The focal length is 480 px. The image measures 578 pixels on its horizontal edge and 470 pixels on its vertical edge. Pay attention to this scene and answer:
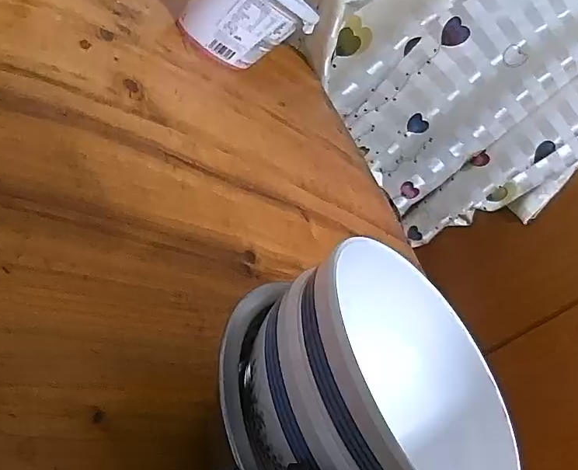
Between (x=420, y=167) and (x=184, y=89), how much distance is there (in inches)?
30.74

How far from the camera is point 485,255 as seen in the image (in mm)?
1054

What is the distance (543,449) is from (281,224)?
885 mm

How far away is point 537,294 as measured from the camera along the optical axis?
95.2 centimetres

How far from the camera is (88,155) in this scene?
0.728 feet

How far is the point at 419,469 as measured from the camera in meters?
0.104

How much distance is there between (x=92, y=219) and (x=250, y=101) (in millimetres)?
251

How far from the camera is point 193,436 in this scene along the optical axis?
167 millimetres

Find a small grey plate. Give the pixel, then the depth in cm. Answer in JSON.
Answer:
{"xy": [244, 405], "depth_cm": 12.5}

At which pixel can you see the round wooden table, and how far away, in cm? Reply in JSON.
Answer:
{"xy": [15, 164], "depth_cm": 18.4}

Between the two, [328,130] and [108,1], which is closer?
[108,1]

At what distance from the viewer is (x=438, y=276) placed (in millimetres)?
1118

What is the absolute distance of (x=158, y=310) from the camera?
0.637 ft

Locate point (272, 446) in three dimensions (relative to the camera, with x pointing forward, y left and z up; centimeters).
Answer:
(11.5, 0.4, -5.4)

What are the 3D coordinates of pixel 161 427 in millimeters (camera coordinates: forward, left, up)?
(160, 47, -69)

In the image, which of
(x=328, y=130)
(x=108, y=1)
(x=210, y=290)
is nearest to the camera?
(x=210, y=290)

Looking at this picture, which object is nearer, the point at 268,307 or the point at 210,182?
the point at 268,307

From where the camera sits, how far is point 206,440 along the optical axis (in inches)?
6.68

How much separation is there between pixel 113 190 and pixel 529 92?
901 millimetres
